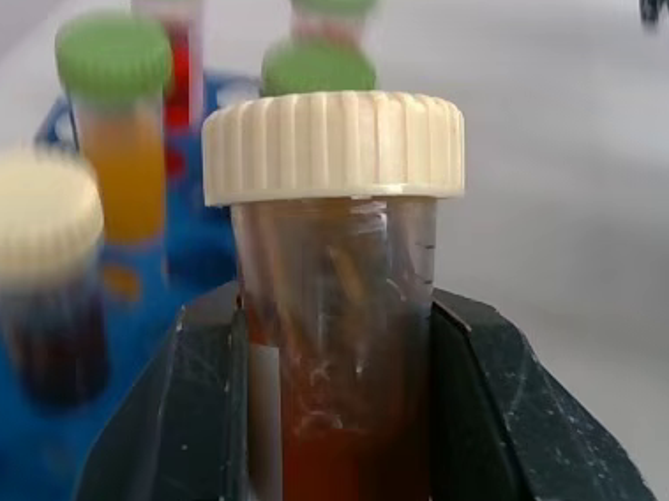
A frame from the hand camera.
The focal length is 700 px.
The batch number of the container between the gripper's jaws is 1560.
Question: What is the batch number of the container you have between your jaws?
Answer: Its batch number is 1560.

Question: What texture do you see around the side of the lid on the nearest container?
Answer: Vertical ridges

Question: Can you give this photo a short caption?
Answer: Capped tube held in a gripper

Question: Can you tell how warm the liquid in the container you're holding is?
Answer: No, I can't tell its temperature from the photo.

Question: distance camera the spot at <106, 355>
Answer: approx. 0.198 meters

